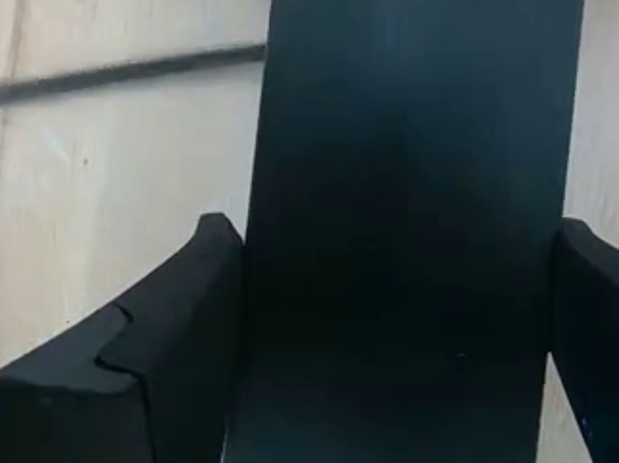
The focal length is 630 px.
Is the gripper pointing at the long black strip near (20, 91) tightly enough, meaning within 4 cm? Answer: no
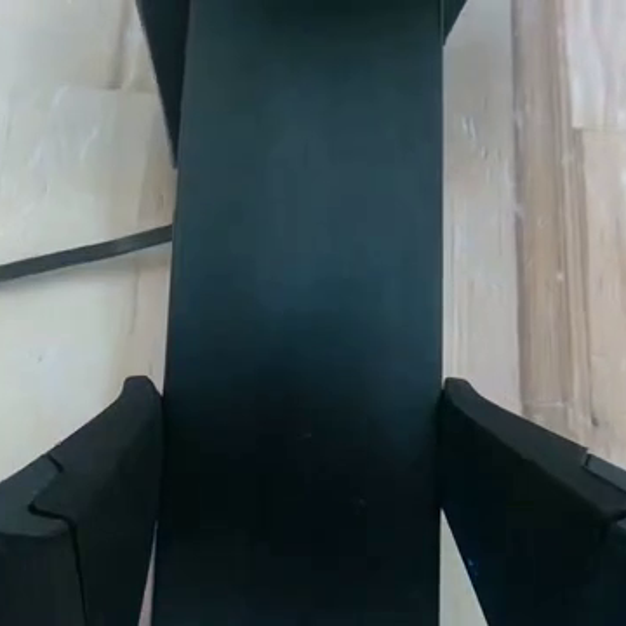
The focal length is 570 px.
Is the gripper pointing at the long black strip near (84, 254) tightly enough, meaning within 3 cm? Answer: no
